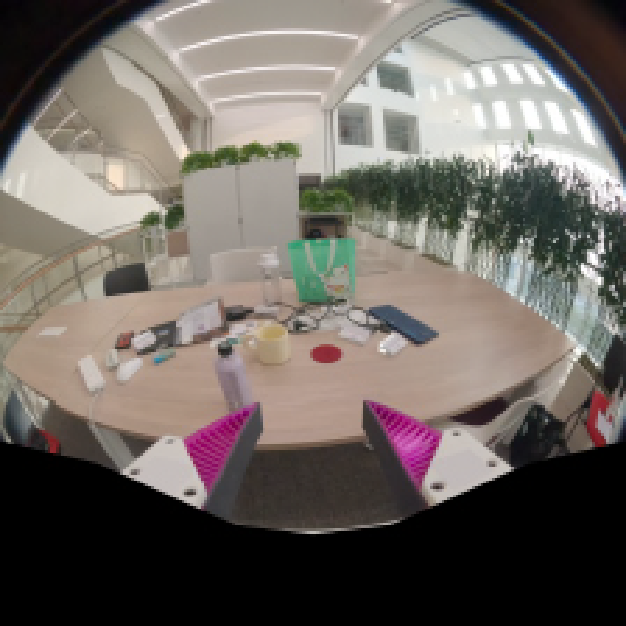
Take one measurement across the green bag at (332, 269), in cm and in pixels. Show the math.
Actual size ≈ 24.6 cm
Opposite edges: (294, 269), (353, 269)
Size in pixels = 353 - 294 = 59 px
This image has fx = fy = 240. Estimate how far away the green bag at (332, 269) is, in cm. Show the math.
Depth = focal length · actual size / size in pixels = 240 · 24.6 / 59 = 100.1 cm
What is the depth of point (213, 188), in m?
2.769
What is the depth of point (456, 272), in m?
1.511
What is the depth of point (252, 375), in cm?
63.6
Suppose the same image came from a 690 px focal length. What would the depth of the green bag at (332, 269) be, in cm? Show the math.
Depth = focal length · actual size / size in pixels = 690 · 24.6 / 59 = 287.7 cm
